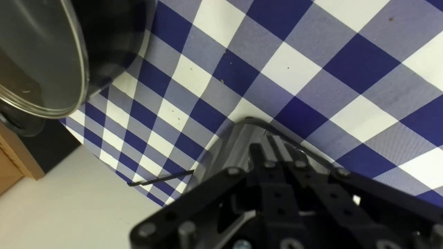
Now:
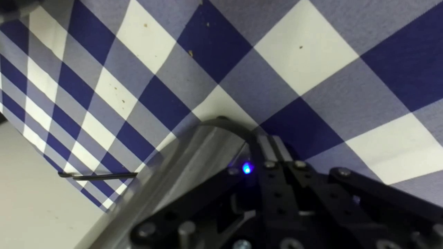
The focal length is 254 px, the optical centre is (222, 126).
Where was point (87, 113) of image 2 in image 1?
[152, 132]
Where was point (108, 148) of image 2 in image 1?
[169, 155]
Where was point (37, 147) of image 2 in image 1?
[111, 166]
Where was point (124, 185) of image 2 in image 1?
[183, 182]
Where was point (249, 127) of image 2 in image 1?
[267, 120]
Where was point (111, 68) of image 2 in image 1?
[169, 98]
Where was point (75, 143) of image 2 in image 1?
[142, 156]
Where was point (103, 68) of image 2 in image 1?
[163, 99]
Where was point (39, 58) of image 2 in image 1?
[116, 100]
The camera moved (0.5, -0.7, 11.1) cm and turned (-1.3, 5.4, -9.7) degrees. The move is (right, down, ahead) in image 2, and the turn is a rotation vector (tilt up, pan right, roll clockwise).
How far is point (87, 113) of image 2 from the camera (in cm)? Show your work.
In image 1: (152, 132)
Lens distortion: small
With the camera's turn undone = (152, 132) rotated by (1.3, -5.4, 9.7) degrees = (126, 112)
Shift in x = 126 - 87 = 39 px
Pixels from centre = 126 - 222 = -96 px
Depth = (focal length * move right - pixels from centre * move ahead) / shift = (254 * 0.5 - (-96) * 11.1) / 39 = (127 - (-1065.6)) / 39 = 1192.6 / 39 = 30.6 cm
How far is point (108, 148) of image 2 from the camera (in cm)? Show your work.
In image 1: (169, 155)
Lens distortion: small
With the camera's turn undone = (169, 155) rotated by (1.3, -5.4, 9.7) degrees = (140, 138)
Shift in x = 140 - 108 = 32 px
Pixels from centre = 140 - 222 = -82 px
Depth = (focal length * move right - pixels from centre * move ahead) / shift = (254 * 0.5 - (-82) * 11.1) / 32 = (127 - (-910.2)) / 32 = 1037.2 / 32 = 32.4 cm
